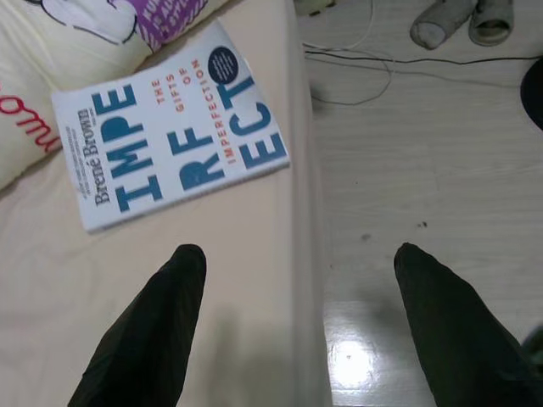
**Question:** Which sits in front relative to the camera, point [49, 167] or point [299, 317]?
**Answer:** point [299, 317]

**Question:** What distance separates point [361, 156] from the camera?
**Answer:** 33.8 inches

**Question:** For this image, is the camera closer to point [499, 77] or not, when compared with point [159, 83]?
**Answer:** no

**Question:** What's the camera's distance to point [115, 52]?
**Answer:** 14.5 inches

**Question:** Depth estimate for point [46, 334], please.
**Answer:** 11.8 inches

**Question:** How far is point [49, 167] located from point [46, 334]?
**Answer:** 7.0 inches

